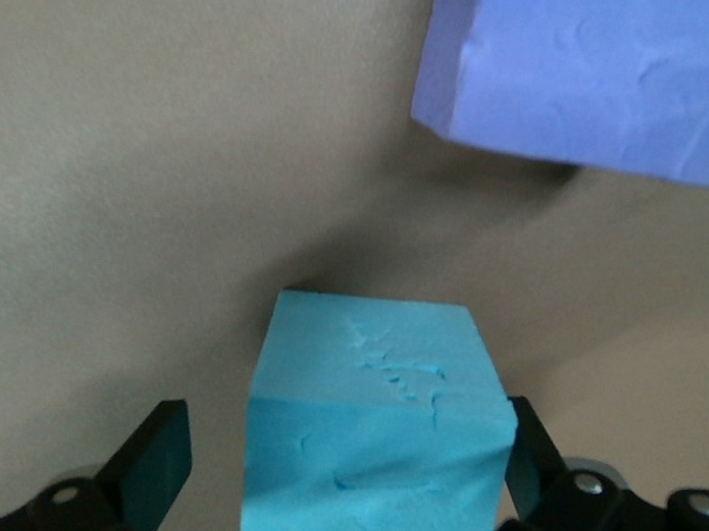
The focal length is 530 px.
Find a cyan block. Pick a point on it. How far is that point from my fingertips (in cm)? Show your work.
Where the fingertips would meet: pixel (346, 405), depth: about 16.4 cm
Cyan block: pixel (382, 422), depth: about 11.8 cm
Forward = object depth - fingertip depth = 11.8 - 16.4 = -4.6 cm
Right of the fingertips: about 1.1 cm
Down from the fingertips: about -1.3 cm
Distance = sqrt(forward^2 + right^2 + down^2) = sqrt((-4.6)^2 + 1.1^2 + (-1.3)^2) = 4.9 cm
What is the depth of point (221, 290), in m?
0.169
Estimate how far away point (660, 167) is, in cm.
10.8
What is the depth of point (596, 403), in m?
0.188
